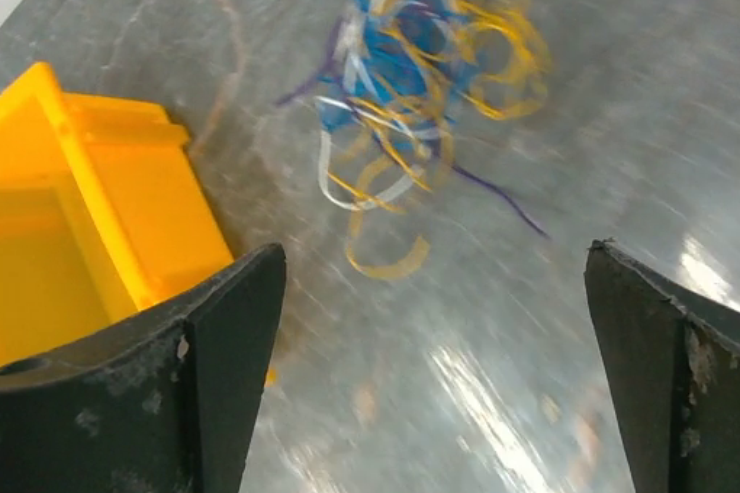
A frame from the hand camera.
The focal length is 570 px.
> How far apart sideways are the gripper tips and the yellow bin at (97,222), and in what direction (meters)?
0.148 meters to the left
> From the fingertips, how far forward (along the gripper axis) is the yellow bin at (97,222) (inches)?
2.7 inches
